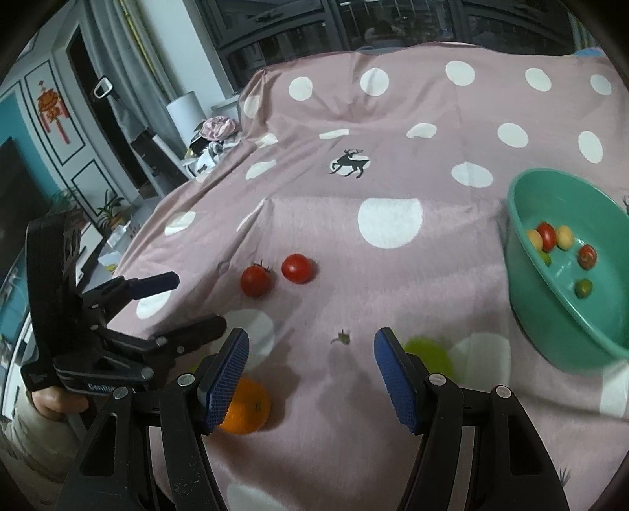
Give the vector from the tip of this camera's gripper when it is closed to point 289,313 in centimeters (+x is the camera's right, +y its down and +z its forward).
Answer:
(-2.2, 0.5, 9.4)

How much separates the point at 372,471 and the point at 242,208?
374 millimetres

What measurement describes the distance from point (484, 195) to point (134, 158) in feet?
8.577

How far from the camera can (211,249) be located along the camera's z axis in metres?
0.326

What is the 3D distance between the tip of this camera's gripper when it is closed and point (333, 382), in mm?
64

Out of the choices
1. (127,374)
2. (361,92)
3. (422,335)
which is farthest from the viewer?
(361,92)

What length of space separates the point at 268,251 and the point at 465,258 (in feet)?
0.682

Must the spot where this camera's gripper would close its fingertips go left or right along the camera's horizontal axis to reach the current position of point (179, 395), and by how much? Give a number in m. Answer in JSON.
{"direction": "left", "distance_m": 0.044}

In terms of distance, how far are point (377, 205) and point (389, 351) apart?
18.5 centimetres

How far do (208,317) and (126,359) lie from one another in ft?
0.203

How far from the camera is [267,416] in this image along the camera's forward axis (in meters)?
0.148

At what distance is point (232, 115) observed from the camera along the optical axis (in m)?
1.095

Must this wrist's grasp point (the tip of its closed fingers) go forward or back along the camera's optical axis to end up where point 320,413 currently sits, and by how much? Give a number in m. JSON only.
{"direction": "forward", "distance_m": 0.025}

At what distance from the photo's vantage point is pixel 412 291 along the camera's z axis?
19.1cm

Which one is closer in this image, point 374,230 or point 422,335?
point 422,335

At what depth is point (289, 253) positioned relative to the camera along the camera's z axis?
269 millimetres

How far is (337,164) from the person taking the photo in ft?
1.261

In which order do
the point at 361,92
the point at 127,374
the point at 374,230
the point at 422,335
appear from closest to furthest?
the point at 127,374, the point at 422,335, the point at 374,230, the point at 361,92

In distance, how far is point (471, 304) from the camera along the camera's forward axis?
0.507ft

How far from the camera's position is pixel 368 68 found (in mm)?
398

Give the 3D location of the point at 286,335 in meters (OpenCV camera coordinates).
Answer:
(-0.023, 0.059, 0.209)

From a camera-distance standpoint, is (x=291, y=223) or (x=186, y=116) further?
(x=186, y=116)

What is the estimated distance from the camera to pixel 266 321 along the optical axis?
22.3cm

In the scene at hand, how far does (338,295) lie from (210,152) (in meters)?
0.674

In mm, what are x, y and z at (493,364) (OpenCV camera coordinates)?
(116, 61, 114)

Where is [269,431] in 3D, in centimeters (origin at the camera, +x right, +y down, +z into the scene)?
(-3.3, 12.2, 15.1)

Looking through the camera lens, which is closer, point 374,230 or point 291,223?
point 374,230
